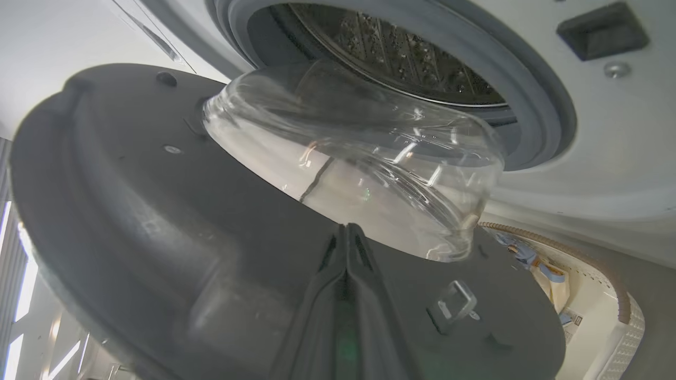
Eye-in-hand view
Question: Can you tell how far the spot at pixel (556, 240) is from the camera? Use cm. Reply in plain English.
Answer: Looks like 36.0cm.

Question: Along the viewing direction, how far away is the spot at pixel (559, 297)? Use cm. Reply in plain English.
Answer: I'd estimate 40.0cm.

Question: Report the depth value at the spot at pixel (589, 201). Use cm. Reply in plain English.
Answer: Roughly 22.6cm from the viewpoint.

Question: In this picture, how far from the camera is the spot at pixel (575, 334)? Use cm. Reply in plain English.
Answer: Estimated at 38.9cm.

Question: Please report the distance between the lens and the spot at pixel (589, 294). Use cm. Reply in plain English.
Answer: It's roughly 38.9cm from the lens.

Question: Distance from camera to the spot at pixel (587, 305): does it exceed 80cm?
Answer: Nope.

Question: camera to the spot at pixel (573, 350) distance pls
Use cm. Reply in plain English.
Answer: It's 38.5cm away.

